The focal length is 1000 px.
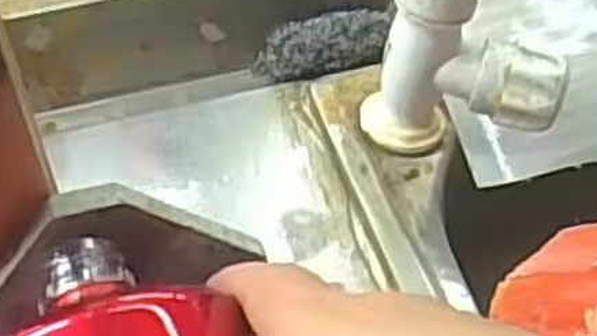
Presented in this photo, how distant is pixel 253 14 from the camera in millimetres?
528

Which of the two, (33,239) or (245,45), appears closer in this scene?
(33,239)

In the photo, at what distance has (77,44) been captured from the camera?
51.2 centimetres

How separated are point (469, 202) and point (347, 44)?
0.325 ft

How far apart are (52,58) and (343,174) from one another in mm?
172

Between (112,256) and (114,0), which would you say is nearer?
(112,256)

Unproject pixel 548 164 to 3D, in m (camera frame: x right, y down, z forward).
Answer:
(0.120, -0.002, 0.479)

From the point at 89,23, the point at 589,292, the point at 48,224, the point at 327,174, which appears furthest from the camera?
the point at 89,23

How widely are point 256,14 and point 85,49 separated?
0.091m

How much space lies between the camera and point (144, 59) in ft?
1.740

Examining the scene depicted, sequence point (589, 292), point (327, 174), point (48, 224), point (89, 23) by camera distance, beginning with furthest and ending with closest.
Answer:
1. point (89, 23)
2. point (327, 174)
3. point (589, 292)
4. point (48, 224)

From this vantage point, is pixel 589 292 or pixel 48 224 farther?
pixel 589 292

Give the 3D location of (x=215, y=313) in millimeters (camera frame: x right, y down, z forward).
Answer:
(-22, 38, 261)

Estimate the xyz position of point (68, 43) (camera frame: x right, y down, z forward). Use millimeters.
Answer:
(-118, -64, 511)

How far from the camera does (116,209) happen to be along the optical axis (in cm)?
28.7

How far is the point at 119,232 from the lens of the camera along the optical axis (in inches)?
11.39

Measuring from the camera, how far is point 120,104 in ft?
1.785

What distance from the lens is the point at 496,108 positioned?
1.399ft

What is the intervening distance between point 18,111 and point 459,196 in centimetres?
24.5

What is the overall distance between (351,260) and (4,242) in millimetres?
173

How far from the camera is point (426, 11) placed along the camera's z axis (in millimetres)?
406

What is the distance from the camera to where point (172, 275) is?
11.97 inches

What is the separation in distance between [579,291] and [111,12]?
26.5 cm
